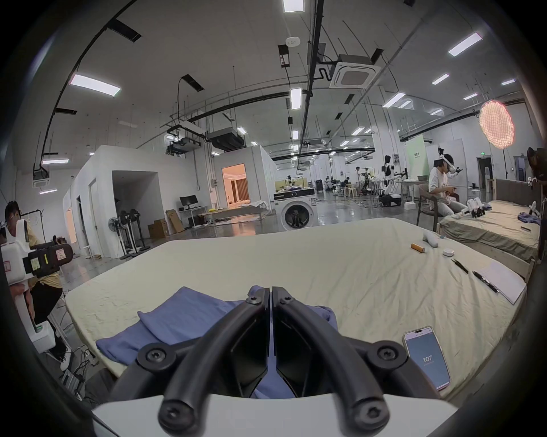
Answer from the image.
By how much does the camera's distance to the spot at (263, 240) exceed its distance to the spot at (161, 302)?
59.7 cm

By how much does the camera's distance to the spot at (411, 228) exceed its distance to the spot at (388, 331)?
51.7 cm

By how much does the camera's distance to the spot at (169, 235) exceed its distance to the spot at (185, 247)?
389.0 cm

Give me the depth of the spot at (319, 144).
792.7 cm

